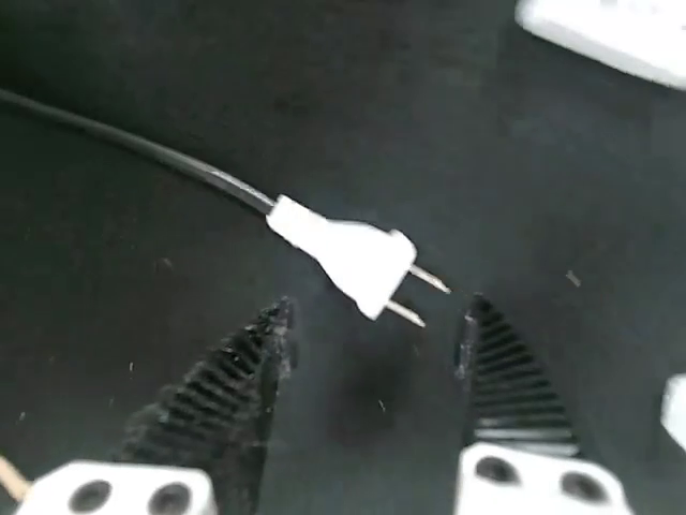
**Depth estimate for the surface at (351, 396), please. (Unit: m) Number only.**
0.167

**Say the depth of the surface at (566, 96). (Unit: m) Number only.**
0.135

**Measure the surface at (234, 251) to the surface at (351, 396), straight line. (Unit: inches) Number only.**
2.5

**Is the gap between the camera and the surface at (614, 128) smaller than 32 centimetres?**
Yes.

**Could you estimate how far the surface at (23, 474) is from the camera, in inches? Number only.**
6.8

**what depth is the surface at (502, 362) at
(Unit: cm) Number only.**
10.5

